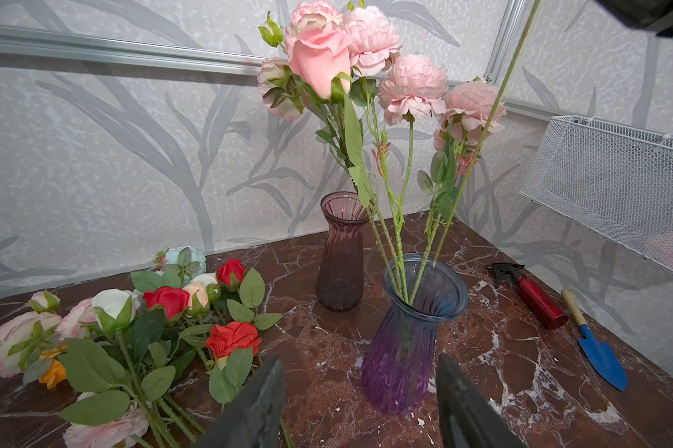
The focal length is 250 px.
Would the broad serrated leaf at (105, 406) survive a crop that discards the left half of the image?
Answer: No.
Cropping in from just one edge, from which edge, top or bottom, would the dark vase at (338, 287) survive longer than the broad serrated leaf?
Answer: Bottom.
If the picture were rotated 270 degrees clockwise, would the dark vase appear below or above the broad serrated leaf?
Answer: Above.
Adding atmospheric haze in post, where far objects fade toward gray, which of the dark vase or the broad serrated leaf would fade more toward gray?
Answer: The dark vase.
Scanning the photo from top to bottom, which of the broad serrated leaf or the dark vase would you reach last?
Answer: The broad serrated leaf.
